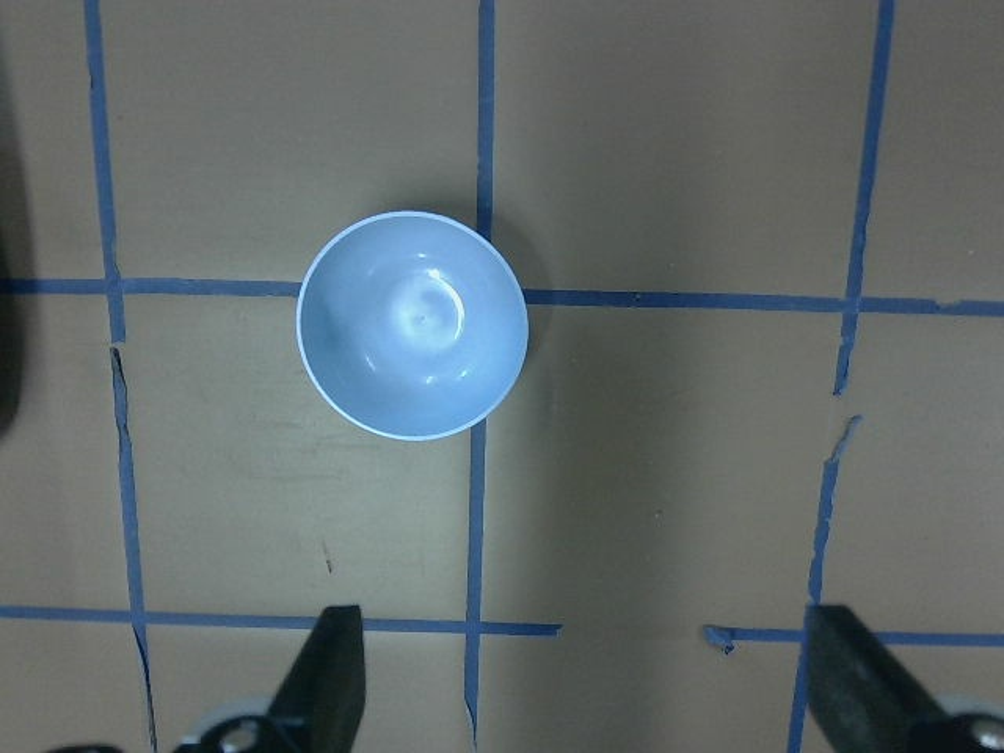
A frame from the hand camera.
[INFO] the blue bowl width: 13.7 cm
